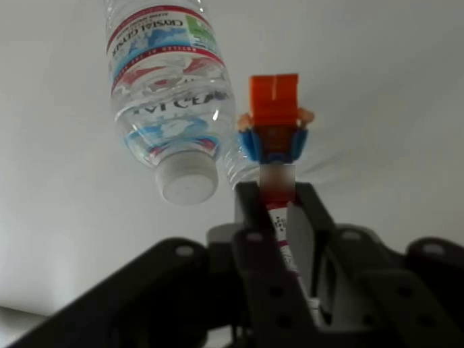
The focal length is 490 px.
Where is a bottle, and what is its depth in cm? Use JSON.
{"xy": [169, 60], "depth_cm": 24.0}
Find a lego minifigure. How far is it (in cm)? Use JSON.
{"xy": [274, 114], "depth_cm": 16.3}
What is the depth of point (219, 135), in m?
0.23
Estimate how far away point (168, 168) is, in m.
0.22
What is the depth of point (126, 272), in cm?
11.0
